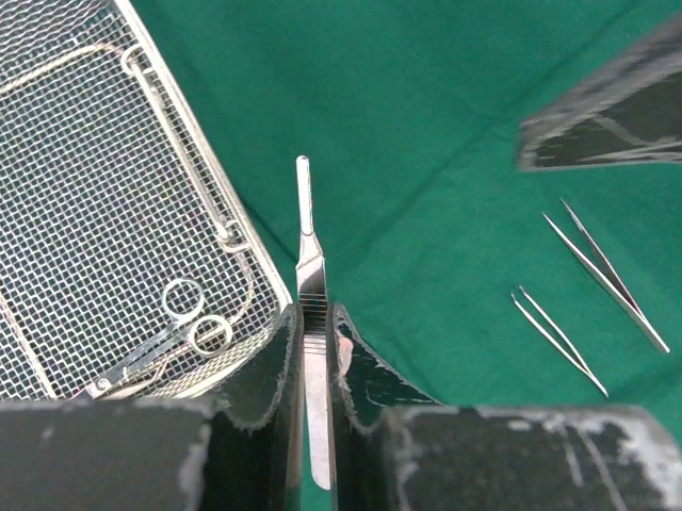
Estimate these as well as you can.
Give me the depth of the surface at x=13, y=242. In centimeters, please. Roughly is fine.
Close to 29 centimeters.

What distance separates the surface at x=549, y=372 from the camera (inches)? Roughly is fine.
The depth is 13 inches.

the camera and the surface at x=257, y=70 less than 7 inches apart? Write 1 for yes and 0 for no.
0

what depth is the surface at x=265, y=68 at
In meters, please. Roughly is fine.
Around 0.31 meters.

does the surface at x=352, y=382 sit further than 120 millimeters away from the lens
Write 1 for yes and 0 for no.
0

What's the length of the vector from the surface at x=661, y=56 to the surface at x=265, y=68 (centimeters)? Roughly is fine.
~27 centimeters

